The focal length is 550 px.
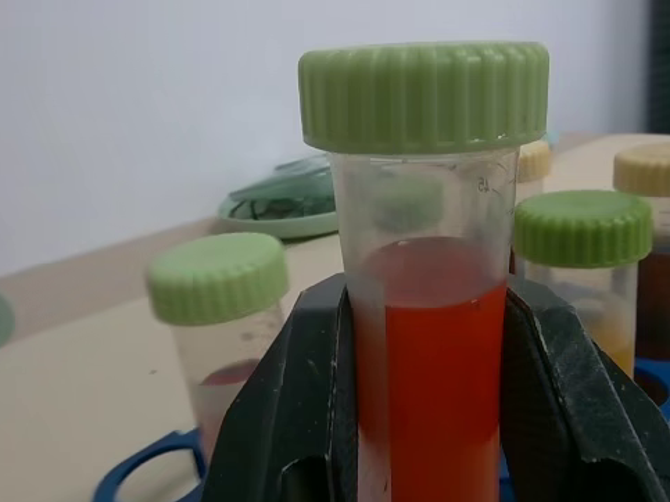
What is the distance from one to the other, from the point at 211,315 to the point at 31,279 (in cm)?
50.3

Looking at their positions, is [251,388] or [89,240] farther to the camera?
[89,240]

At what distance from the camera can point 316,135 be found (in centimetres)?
7.2

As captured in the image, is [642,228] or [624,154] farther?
[624,154]

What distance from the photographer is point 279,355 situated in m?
0.071

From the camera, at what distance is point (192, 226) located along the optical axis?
2.162 feet

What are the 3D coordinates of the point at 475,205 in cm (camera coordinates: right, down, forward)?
(1.9, -0.6, 7.1)

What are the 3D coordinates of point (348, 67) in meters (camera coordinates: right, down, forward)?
(0.002, -0.022, 0.065)

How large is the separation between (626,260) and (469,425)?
0.072 m

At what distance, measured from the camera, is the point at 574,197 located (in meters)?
0.142

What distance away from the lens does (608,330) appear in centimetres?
13.4

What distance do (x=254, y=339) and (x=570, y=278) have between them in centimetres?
8.0

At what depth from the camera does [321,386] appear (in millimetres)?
64

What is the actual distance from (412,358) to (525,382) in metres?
0.015

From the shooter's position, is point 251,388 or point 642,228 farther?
point 642,228

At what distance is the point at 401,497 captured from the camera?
0.085 meters

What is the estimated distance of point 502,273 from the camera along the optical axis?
0.254ft

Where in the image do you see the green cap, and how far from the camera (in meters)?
[423,93], 0.062 meters

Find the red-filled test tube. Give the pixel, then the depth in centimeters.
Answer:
(429, 394), 7.8 centimeters
